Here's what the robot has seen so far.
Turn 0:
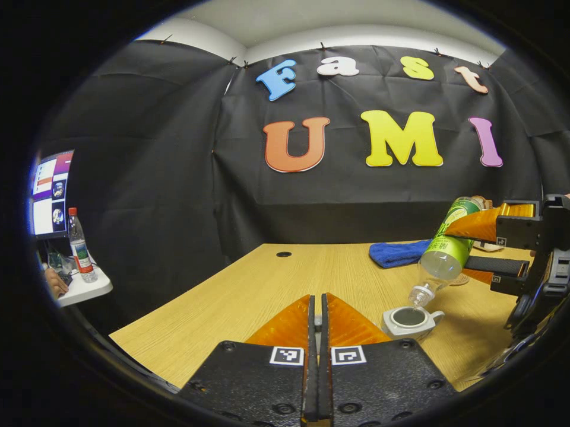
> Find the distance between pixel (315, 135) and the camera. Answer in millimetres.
741
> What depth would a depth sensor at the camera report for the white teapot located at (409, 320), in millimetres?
150
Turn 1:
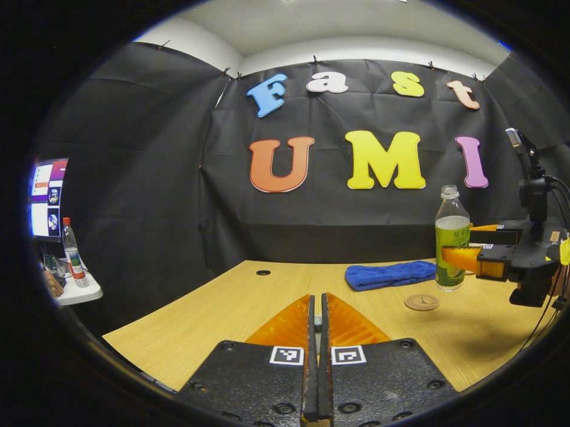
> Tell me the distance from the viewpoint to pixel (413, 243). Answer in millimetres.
631
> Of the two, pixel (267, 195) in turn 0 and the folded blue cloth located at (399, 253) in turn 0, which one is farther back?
pixel (267, 195) in turn 0
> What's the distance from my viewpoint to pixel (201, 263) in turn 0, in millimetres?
801
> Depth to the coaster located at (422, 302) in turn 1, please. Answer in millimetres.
308
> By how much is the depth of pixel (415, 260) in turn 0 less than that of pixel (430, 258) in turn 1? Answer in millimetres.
188
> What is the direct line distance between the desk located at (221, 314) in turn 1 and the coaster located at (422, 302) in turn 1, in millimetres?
464
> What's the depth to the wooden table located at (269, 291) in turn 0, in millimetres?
380
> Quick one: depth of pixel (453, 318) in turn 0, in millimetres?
162
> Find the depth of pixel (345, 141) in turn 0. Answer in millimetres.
697
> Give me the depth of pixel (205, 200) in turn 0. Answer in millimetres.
841
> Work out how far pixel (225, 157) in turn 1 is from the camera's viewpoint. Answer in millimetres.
872
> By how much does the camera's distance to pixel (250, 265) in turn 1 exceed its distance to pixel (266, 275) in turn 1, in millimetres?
120
